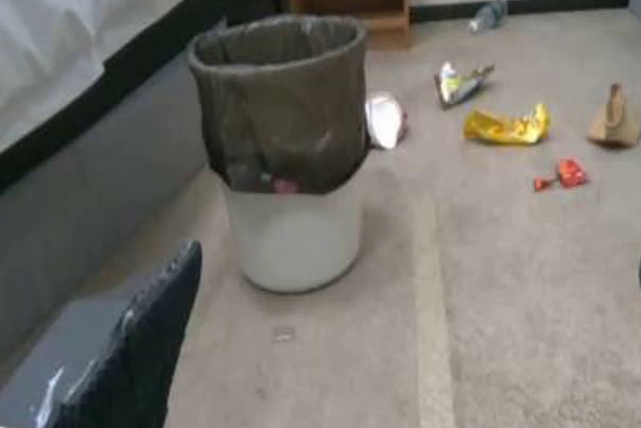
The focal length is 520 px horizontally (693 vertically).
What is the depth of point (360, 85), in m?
0.720
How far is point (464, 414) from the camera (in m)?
0.566
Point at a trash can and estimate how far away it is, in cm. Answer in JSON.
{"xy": [280, 80], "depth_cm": 62.7}
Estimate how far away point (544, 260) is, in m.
0.768
